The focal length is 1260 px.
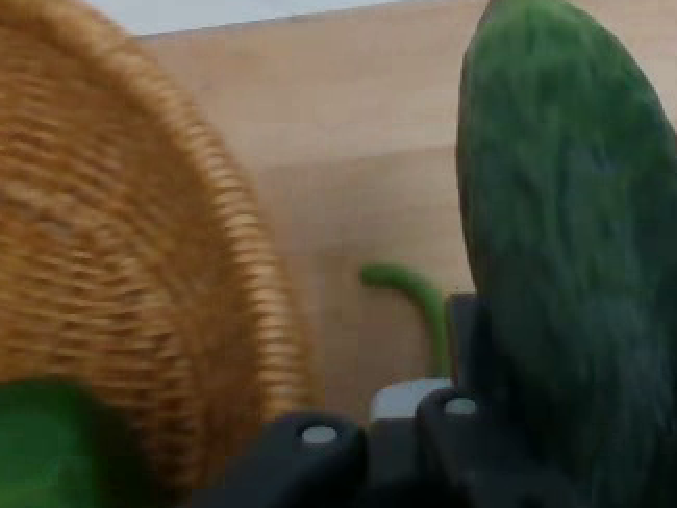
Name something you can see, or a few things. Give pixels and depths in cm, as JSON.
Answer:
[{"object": "cucumber", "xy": [590, 242], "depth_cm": 16.0}]

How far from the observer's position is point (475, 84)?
0.180 m

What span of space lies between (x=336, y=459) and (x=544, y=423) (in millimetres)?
31

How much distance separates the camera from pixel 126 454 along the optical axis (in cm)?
30.2

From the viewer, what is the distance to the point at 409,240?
0.332 meters

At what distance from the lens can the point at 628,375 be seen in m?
0.155

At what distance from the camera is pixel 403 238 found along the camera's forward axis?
0.333 metres

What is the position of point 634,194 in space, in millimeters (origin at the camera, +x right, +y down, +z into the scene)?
(38, -8, 162)

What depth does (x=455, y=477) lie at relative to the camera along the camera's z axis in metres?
0.128

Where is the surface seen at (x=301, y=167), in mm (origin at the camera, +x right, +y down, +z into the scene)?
(-10, -24, 343)

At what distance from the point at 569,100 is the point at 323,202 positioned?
176 millimetres

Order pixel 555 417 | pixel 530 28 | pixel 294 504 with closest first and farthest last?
pixel 294 504, pixel 555 417, pixel 530 28

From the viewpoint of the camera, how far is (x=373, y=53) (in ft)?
1.137

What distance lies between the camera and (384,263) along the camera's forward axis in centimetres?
33.1

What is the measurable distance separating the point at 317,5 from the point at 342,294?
0.285ft

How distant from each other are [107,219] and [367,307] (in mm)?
74

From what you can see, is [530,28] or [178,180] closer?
[530,28]

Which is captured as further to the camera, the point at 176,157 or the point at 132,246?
the point at 132,246
